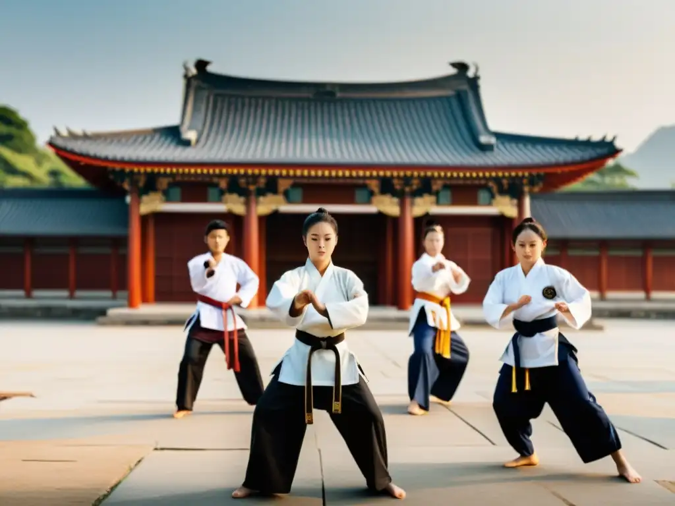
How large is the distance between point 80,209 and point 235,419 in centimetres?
1749

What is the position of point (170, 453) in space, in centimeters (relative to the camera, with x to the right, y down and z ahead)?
(-115, 138, 450)

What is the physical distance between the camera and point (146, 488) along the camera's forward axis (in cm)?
372

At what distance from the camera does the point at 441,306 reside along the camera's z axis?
6395 millimetres

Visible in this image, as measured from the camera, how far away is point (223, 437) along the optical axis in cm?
500

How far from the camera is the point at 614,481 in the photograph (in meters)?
3.88

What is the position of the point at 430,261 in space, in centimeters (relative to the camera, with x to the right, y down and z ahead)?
(92, 9, 647)

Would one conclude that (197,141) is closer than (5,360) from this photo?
No

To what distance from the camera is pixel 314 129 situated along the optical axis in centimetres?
2008

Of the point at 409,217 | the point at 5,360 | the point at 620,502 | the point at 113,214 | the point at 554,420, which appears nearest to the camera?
the point at 620,502

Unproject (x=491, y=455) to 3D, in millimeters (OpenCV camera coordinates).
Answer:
(1058, 1393, 4484)

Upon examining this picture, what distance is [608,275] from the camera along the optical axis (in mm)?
21062

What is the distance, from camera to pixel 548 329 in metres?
4.14

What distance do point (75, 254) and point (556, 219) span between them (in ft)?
50.5

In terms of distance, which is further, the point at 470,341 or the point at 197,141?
the point at 197,141

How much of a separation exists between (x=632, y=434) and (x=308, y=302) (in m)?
3.13

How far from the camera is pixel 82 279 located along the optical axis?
67.3 feet

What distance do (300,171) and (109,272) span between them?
7.81 metres

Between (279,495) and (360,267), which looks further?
(360,267)

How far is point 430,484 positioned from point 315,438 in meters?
1.33

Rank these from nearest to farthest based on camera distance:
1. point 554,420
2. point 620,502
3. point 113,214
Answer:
point 620,502 → point 554,420 → point 113,214

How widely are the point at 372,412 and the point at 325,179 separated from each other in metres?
14.6

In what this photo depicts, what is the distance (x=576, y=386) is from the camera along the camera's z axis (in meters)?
3.99
